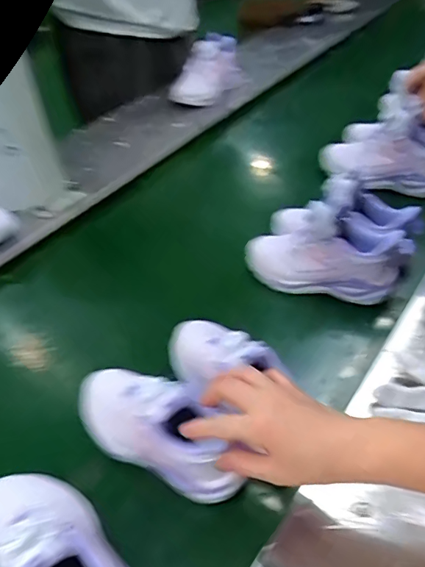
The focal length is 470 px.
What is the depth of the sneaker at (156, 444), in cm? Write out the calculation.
Edges: (79, 390), (245, 480)
True size across the line of sight ≈ 19.0 cm
Apparent size = √((245 − 79)² + (480 − 390)²) = 189 px
Depth = focal length × true size ÷ apparent size = 470 × 19.0 ÷ 189 = 47.2 cm
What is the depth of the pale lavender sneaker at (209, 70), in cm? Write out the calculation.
Edges: (208, 33), (208, 106)
True size across the line of sight ≈ 18.3 cm
Apparent size = 106 − 33 = 73 px
Depth = focal length × true size ÷ apparent size = 470 × 18.3 ÷ 73 = 117.8 cm
